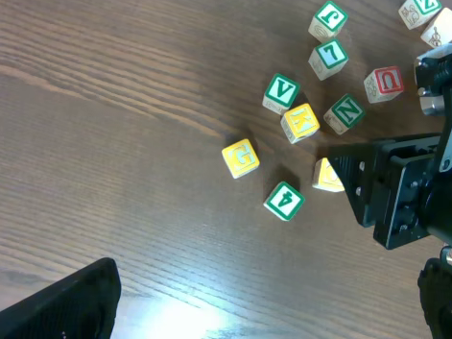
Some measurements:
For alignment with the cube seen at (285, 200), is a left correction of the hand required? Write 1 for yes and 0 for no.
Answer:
0
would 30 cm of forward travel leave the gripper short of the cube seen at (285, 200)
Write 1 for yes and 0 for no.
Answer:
0
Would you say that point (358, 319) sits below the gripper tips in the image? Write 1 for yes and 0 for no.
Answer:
1
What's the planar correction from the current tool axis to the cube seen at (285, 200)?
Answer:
1.9 cm to the right; 9.8 cm down
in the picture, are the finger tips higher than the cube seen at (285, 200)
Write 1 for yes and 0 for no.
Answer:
0
